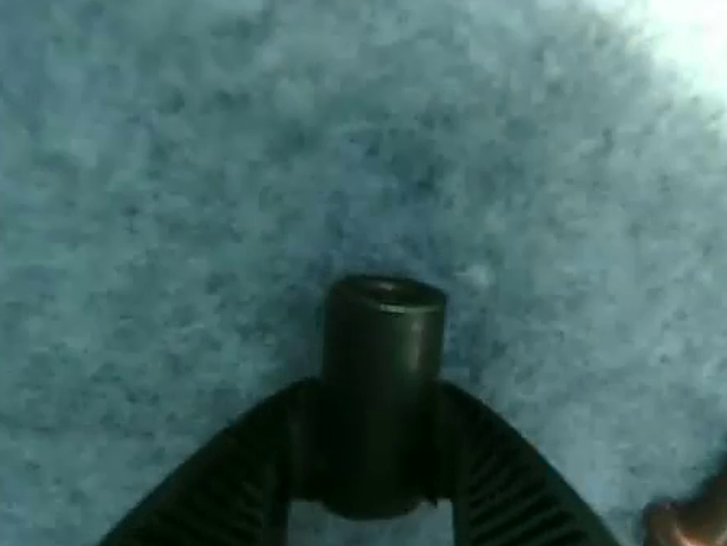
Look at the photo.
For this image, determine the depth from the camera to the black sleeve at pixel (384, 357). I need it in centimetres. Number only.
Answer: 10.3
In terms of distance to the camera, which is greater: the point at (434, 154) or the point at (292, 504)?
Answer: point at (292, 504)
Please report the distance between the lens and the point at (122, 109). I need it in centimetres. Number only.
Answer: 9.9
